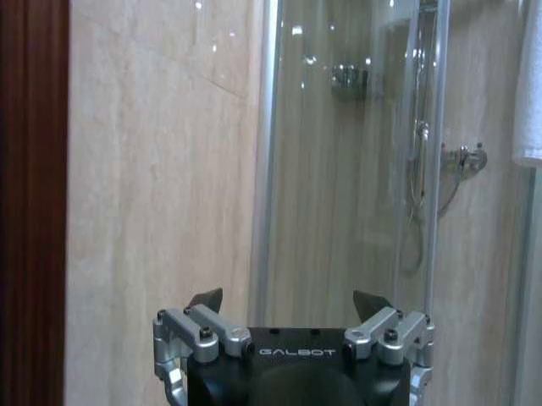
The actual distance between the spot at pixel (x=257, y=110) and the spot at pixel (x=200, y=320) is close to 70 cm.
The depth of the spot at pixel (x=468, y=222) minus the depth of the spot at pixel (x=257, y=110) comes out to 47 cm.
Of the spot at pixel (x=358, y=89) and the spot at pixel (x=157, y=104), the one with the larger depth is the spot at pixel (x=358, y=89).
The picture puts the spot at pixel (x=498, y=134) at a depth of 125 cm.
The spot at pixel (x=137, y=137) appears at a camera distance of 48 cm.
